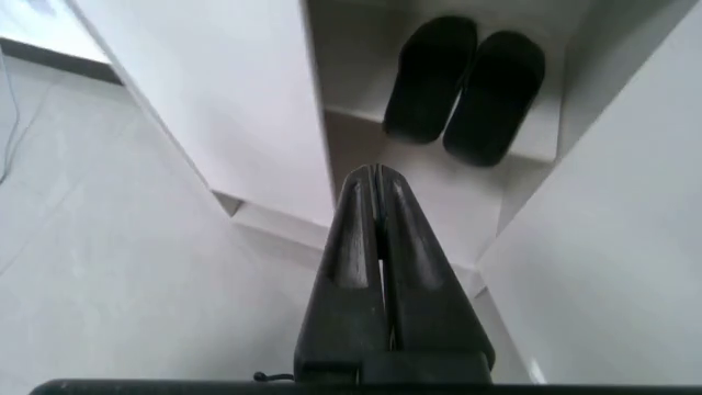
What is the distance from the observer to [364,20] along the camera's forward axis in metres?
0.549

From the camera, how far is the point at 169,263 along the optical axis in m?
0.803

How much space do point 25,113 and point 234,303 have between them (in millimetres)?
924

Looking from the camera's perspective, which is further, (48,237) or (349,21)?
(48,237)

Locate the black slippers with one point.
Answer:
(470,82)

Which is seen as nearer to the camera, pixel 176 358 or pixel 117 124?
pixel 176 358

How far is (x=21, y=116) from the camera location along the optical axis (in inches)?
42.70

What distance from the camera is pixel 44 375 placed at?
72.0cm

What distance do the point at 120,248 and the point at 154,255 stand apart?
0.090 meters

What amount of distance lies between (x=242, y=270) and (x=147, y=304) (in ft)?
0.704

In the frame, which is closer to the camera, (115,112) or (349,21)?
(349,21)

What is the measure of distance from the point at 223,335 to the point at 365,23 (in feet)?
2.115

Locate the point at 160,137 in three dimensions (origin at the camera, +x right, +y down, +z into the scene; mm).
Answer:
(-506, -156, 978)

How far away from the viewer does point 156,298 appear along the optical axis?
76.9 cm

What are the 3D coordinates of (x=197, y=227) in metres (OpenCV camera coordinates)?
(-0.348, 0.077, 0.843)

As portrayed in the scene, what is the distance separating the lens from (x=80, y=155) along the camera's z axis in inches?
38.98

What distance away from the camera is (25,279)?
2.735 ft

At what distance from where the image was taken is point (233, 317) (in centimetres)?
74.7
